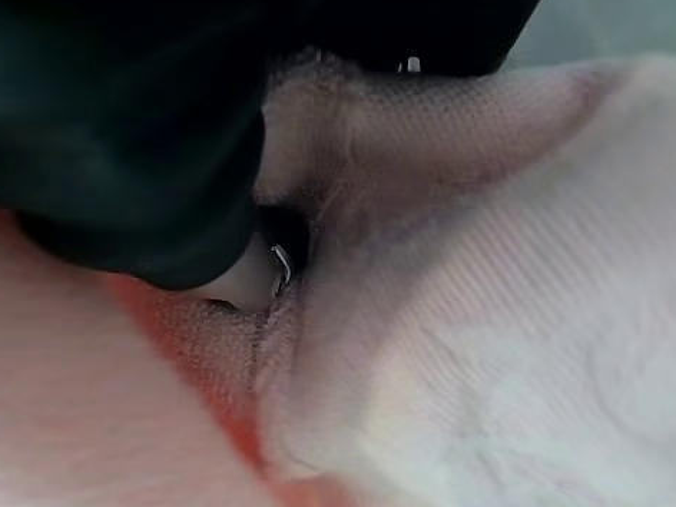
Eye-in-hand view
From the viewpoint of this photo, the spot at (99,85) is 7 cm away.
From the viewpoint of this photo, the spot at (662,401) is 12 cm away.
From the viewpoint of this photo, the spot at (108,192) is 8 cm away.
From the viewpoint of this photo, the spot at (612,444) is 12 cm away.
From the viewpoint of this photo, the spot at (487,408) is 12 cm away.
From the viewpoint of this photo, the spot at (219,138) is 8 cm away.
